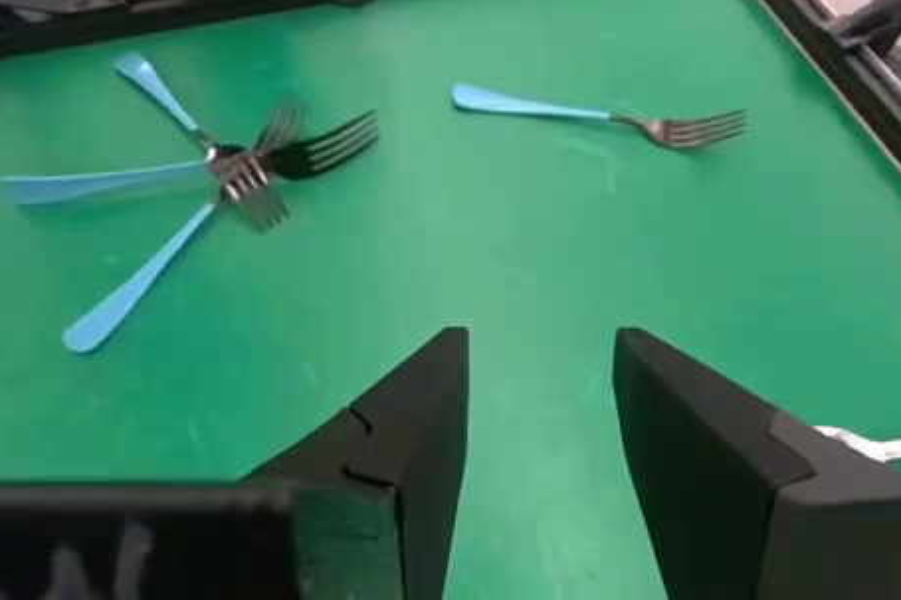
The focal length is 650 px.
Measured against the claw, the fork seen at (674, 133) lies right.
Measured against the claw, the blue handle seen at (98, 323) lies left.
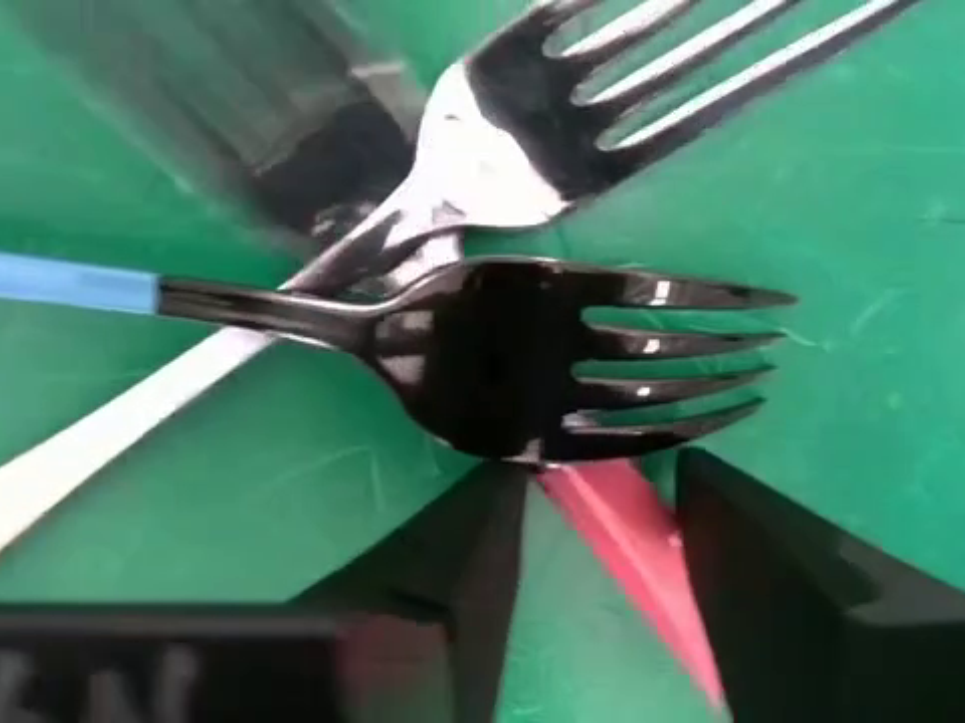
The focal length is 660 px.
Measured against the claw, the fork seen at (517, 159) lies left.
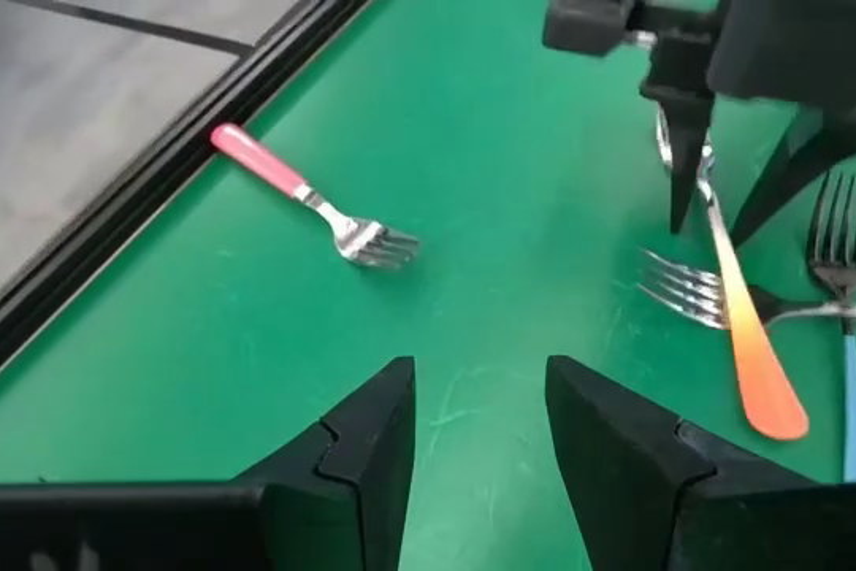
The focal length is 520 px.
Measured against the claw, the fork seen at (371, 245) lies left.
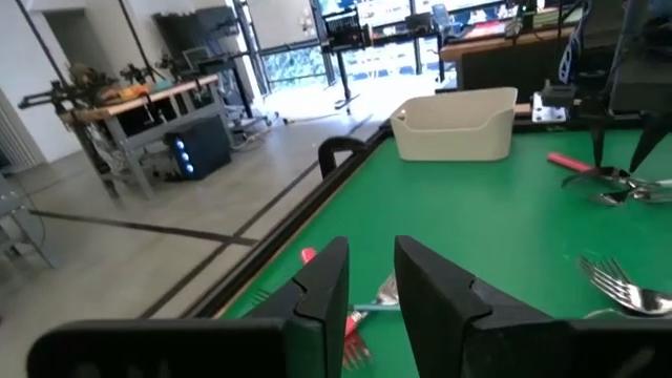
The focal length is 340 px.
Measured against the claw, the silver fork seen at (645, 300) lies right.
